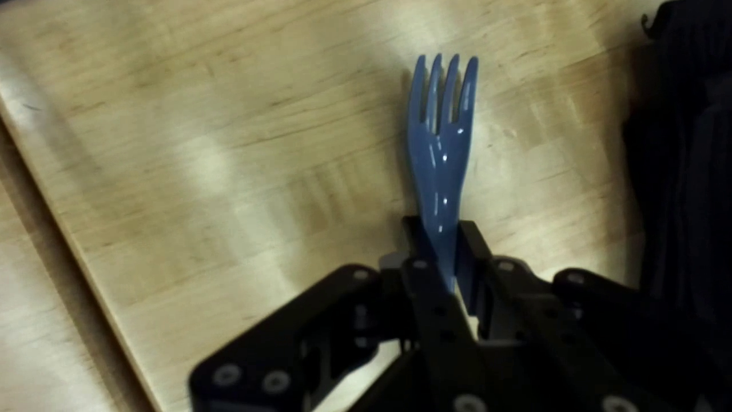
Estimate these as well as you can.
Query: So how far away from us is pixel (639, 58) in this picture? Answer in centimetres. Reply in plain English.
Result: Seen from the camera, pixel (639, 58) lies at a depth of 17.3 centimeters.
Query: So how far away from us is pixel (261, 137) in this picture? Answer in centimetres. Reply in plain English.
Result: Seen from the camera, pixel (261, 137) lies at a depth of 17.0 centimeters.
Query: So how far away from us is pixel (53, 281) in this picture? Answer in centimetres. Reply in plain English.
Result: Seen from the camera, pixel (53, 281) lies at a depth of 17.3 centimeters.
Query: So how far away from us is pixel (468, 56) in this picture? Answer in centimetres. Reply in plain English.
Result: Seen from the camera, pixel (468, 56) lies at a depth of 17.0 centimeters.
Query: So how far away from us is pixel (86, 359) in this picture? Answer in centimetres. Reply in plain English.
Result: Seen from the camera, pixel (86, 359) lies at a depth of 17.8 centimeters.
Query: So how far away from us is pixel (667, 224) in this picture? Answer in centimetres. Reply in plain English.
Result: Seen from the camera, pixel (667, 224) lies at a depth of 15.7 centimeters.
